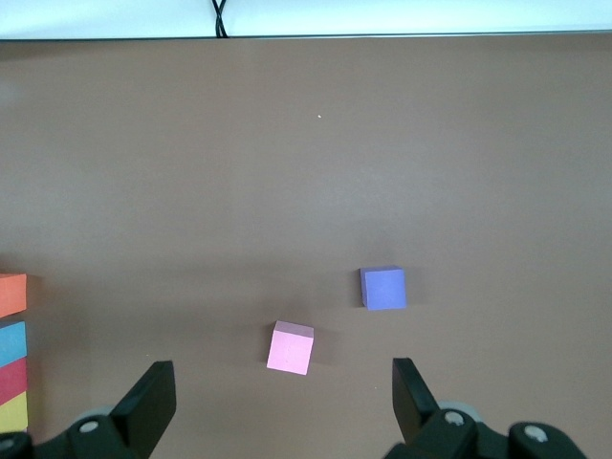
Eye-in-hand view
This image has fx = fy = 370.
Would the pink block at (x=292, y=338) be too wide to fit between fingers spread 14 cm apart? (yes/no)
no
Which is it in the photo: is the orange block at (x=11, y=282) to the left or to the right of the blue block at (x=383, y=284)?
left
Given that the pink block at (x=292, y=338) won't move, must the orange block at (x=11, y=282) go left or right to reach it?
right
